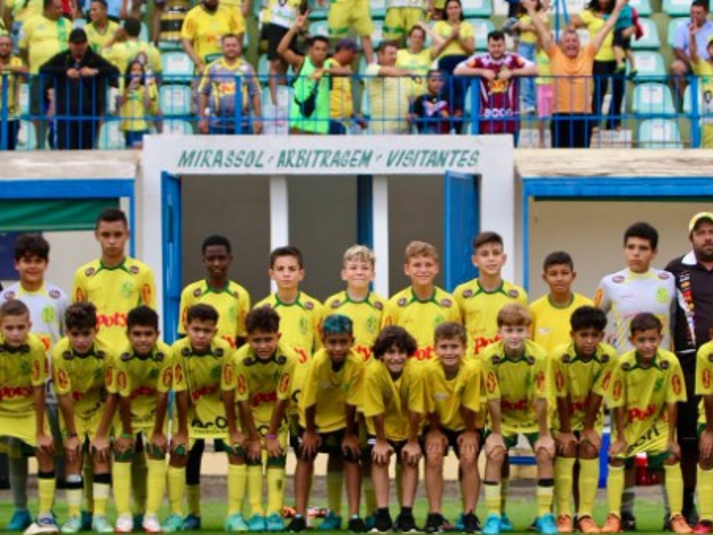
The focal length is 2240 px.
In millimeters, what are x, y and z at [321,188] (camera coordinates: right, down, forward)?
(-328, -753, 21192)

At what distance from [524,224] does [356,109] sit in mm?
1790

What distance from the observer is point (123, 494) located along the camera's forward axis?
1230cm

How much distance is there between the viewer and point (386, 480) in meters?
12.2

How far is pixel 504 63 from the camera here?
18427 mm

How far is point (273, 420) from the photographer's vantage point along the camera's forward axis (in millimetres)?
12411

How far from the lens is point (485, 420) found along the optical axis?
1243 centimetres

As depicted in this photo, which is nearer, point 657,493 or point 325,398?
point 325,398

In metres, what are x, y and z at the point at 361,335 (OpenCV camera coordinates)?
(0.03, 0.40, 12.99)

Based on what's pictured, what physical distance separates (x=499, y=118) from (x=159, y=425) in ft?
21.2

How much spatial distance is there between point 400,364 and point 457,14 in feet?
25.2

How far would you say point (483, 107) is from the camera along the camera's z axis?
18381mm

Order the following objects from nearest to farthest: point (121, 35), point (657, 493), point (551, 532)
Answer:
1. point (551, 532)
2. point (657, 493)
3. point (121, 35)

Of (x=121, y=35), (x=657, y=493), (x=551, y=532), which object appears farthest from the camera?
(x=121, y=35)

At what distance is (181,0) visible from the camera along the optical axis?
2059 cm

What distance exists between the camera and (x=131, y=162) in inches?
705

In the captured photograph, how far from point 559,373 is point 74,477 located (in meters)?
2.72

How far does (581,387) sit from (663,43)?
31.4ft

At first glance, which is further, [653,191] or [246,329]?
[653,191]

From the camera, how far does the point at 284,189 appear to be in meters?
18.4

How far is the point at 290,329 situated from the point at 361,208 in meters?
6.38

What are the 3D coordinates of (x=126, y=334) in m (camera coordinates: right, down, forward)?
(-1.31, 0.38, 12.80)
